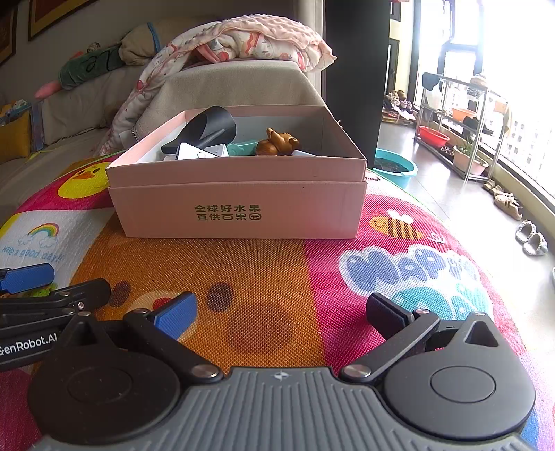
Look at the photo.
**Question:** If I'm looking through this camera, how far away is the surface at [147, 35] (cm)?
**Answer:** It's about 72.9 centimetres away.

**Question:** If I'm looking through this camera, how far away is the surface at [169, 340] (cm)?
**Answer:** It's about 6.8 centimetres away.

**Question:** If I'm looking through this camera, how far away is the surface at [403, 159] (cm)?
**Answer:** It's about 138.0 centimetres away.

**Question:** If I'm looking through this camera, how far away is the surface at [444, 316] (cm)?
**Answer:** It's about 13.9 centimetres away.

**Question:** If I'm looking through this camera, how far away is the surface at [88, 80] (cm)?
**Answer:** It's about 79.3 centimetres away.

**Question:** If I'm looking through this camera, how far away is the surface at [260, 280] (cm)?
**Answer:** It's about 16.9 centimetres away.

